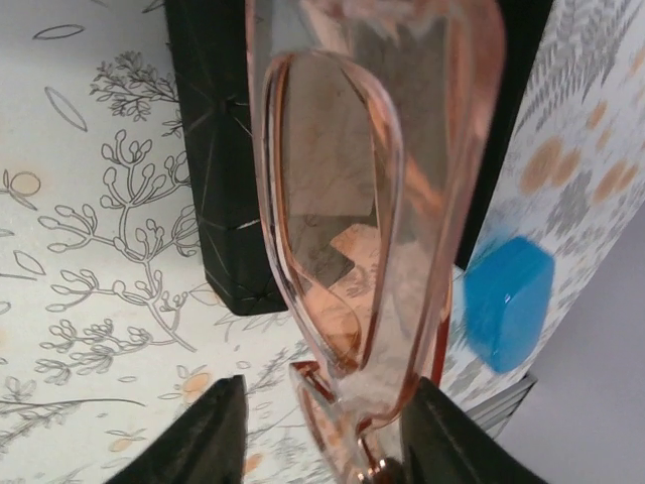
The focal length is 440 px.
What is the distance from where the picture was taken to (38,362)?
0.146m

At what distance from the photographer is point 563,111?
0.886 feet

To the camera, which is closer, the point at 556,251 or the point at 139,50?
the point at 139,50

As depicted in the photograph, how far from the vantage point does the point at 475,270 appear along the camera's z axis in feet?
1.029

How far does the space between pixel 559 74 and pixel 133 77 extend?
230 mm

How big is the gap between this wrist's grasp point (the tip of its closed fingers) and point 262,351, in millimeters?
129

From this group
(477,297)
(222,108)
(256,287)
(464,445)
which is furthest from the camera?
(477,297)

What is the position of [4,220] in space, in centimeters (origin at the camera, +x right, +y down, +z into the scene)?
(-8.7, -0.6, 11.6)

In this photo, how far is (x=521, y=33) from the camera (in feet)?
0.399

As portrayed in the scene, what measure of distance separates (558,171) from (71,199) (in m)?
0.312

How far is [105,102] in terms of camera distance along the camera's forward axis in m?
0.116

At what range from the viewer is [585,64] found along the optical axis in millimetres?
254

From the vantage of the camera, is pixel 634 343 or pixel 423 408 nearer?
pixel 423 408

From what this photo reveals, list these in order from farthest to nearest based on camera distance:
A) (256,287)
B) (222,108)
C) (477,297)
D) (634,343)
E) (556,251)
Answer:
(634,343) > (556,251) > (477,297) > (256,287) > (222,108)

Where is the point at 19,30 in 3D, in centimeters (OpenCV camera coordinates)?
(-6.9, -4.8, 9.7)

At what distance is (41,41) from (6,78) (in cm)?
1.2

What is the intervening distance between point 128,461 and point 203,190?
0.150 metres

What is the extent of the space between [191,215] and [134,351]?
62 millimetres

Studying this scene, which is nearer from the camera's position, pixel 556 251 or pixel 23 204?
pixel 23 204

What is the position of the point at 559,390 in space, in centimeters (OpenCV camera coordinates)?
(34.3, 21.5, 63.3)

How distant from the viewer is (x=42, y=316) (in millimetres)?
138

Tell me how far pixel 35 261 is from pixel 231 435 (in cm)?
8.9

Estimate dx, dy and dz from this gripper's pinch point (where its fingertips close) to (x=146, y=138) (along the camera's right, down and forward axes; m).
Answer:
(-0.052, -0.065, 0.032)

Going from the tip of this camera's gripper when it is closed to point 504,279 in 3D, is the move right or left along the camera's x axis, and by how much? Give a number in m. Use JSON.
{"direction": "right", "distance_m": 0.126}

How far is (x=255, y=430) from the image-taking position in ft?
0.843

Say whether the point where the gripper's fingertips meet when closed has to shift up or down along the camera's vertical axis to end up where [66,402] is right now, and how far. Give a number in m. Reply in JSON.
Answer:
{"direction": "down", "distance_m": 0.027}

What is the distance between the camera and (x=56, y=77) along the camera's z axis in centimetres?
10.6
